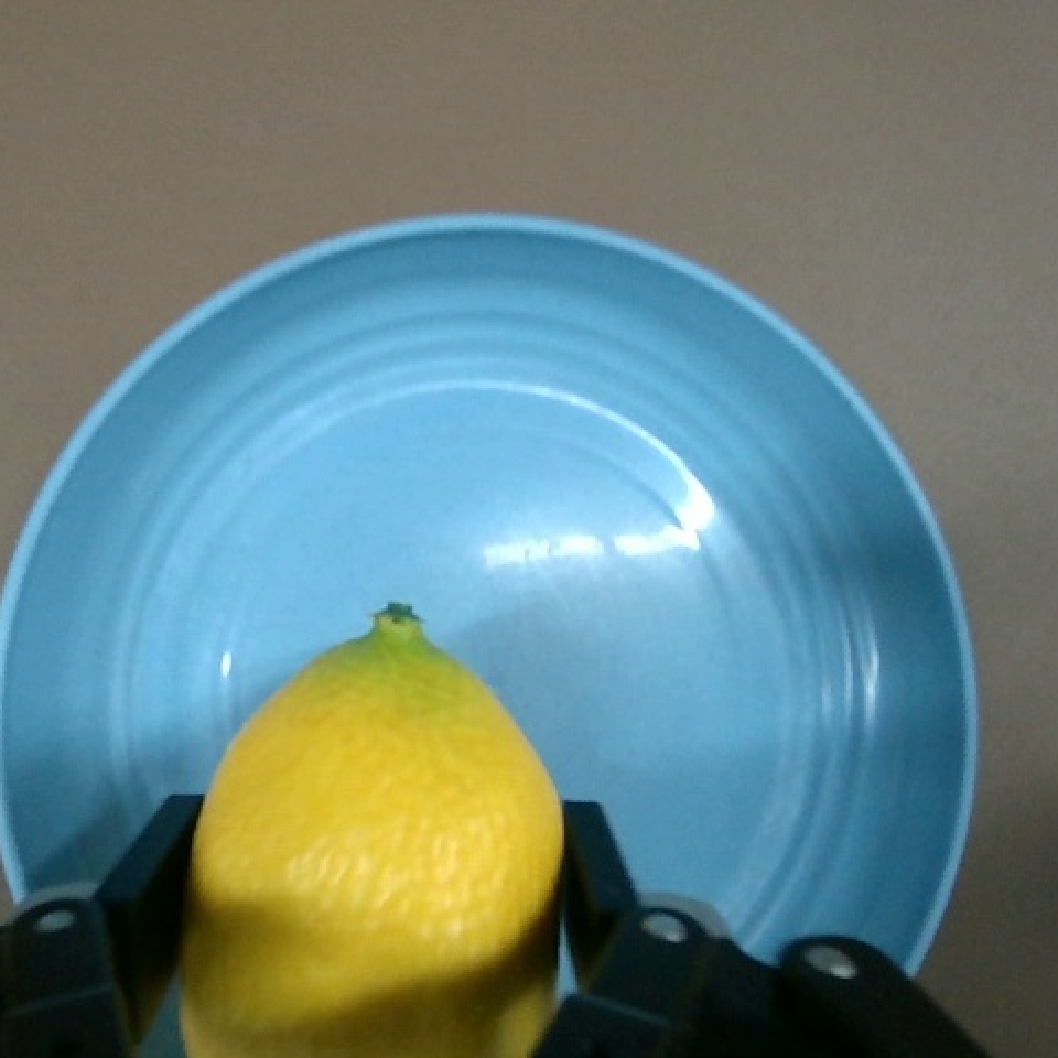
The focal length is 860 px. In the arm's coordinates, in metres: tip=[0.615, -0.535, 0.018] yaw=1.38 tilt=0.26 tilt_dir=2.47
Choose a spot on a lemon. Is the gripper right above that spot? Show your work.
Lemon: at (378, 854)
Where the gripper would land: (383, 861)
Error right in the image ≈ -0.003 m
Error up in the image ≈ 0.013 m
Image right, in the arm's axes = (cos(yaw), sin(yaw)) = (cos(1.38), sin(1.38)) = (0.190, 0.982)
Image up, in the arm's axes = (-sin(yaw), cos(yaw)) = (-0.982, 0.190)
Move = error right × image right + error up × image up = -0.003 × (0.190, 0.982) + 0.013 × (-0.982, 0.190) = (-0.013, 0.000) m
Target = tip + move = (0.615, -0.535) + (-0.013, 0.000) = (0.602, -0.535) m
Distance to move = √((-0.013)² + 0.000²) = 0.013 m
Lined up (within 0.02 m)? 0.013 < 0.02, so yes
